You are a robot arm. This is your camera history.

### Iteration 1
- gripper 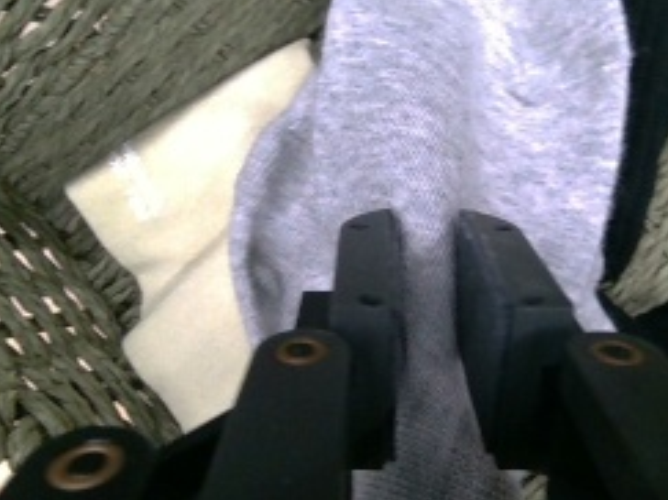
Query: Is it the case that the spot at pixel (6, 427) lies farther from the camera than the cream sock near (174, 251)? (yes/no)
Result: No
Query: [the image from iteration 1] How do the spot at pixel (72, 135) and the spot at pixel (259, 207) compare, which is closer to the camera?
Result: It looks like the spot at pixel (259, 207) is nearer.

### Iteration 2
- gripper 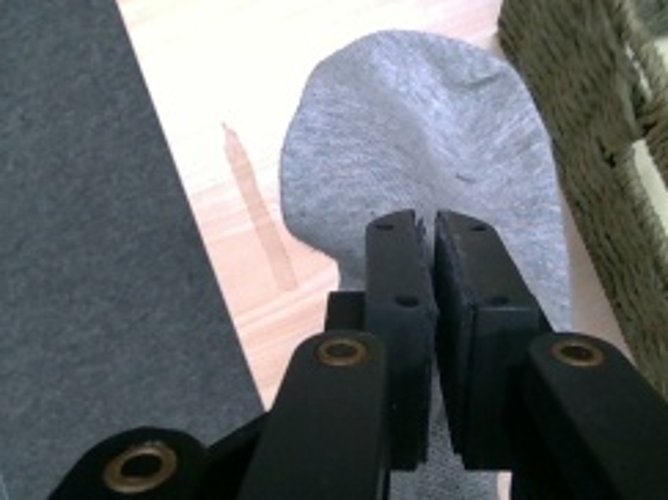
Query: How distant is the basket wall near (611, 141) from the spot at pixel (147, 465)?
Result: They're about 19.1 cm apart.
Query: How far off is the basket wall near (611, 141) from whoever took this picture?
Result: The camera is 20.2 cm from the basket wall near (611, 141).
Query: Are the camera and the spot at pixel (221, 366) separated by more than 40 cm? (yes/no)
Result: Yes
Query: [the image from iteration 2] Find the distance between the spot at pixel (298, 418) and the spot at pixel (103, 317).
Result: Just about 99.1 cm.
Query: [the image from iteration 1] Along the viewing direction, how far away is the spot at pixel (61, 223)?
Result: 19.1 cm.
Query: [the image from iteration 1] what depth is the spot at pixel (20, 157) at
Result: Its depth is about 19.2 cm.
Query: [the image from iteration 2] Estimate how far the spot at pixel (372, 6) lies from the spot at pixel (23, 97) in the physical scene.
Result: Close to 91.8 cm.
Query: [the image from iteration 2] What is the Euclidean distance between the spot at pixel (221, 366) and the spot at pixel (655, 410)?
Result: Somewhere around 92.8 cm.
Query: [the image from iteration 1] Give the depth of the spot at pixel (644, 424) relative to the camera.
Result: That's 5.8 cm.
